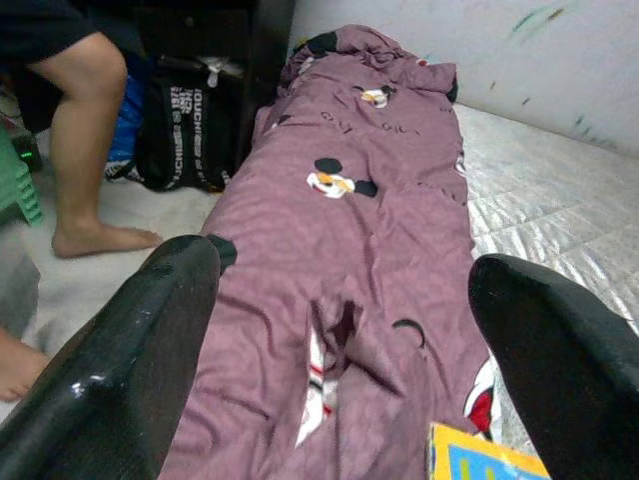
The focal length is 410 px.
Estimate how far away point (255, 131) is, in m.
1.229
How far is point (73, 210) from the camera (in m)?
0.944
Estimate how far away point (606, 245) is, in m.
0.835
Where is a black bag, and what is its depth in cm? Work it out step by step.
Pixel: (187, 137)
Edge pixels: (182, 185), (195, 61)
Size in pixels = √((195 - 182)² + (185 - 61)²) = 125 px
True size ≈ 37.0 cm
Depth = focal length · true size / size in pixels = 410 · 37.0 / 125 = 121.4 cm
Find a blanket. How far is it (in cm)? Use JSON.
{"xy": [337, 225], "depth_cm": 63.6}
